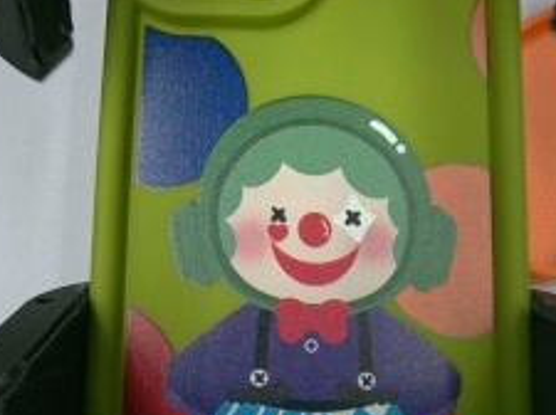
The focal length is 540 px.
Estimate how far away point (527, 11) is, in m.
0.185
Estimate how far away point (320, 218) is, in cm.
7.8
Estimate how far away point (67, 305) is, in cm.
7.4
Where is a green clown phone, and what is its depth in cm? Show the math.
Location: (310, 389)
Edges: (95, 274), (527, 274)
Span in the image = 527 - 95 = 432 px
Physical span ≈ 6.2 cm
Depth = focal length * physical span / span in the image = 540 * 6.2 / 432 = 7.8 cm
